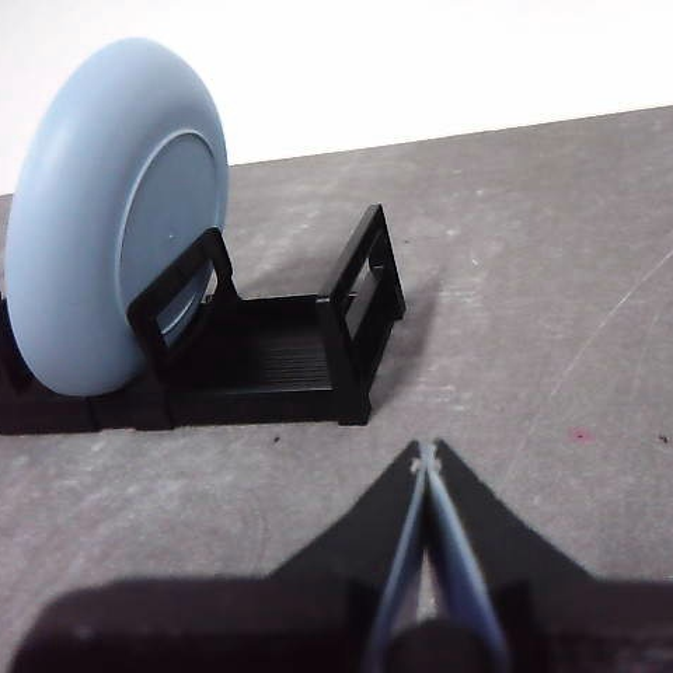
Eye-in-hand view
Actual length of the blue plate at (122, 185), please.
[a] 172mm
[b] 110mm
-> [a]
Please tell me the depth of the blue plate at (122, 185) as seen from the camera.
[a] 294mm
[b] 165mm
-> [a]
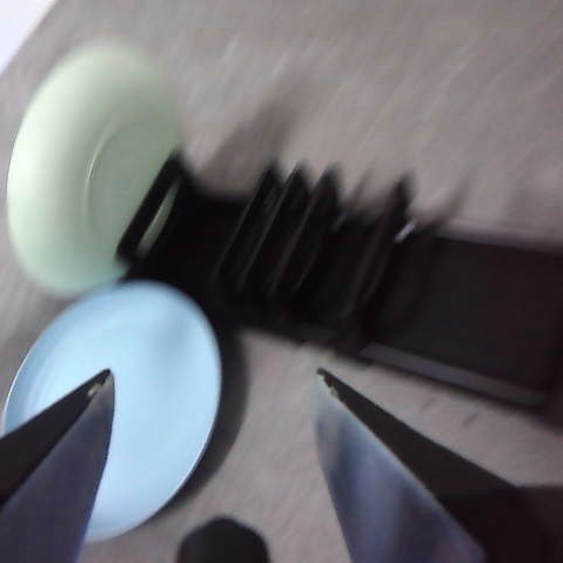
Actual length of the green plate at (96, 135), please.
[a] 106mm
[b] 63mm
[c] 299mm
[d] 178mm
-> [d]
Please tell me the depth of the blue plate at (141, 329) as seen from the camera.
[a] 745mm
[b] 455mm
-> [b]
